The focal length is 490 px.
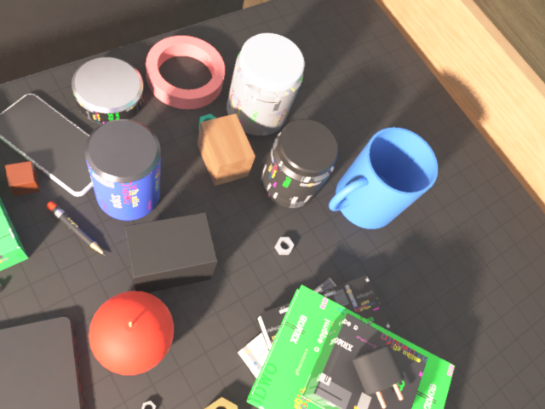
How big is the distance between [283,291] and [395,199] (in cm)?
17.1

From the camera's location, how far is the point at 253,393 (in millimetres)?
484

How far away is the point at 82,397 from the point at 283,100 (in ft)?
1.30

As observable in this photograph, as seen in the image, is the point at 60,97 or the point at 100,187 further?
the point at 60,97

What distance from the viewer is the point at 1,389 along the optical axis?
18.64 inches

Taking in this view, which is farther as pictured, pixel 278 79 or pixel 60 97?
pixel 60 97

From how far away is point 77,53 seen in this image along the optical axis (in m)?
1.05

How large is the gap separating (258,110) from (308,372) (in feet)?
1.03

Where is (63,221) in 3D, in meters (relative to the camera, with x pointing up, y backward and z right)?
(-0.020, -0.556, -0.238)

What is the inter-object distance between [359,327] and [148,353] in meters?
0.21

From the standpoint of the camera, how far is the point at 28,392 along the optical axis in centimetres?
47.7

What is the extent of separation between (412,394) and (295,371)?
0.384 feet

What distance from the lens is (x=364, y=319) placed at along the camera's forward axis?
0.54 m

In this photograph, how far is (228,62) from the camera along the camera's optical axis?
0.70 meters

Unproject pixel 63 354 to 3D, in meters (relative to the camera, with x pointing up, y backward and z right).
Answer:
(-0.152, -0.497, -0.212)

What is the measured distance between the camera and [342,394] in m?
0.46

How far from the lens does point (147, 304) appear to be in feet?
1.57

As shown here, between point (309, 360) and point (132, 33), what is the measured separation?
2.854 ft

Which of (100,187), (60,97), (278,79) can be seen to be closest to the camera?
(100,187)

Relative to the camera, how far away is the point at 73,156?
23.17 inches

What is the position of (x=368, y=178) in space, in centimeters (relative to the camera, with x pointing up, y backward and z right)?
(3.0, -56.2, 11.1)

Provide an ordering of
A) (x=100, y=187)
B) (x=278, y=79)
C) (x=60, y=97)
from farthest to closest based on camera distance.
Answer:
1. (x=60, y=97)
2. (x=278, y=79)
3. (x=100, y=187)

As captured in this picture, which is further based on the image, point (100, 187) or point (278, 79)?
point (278, 79)
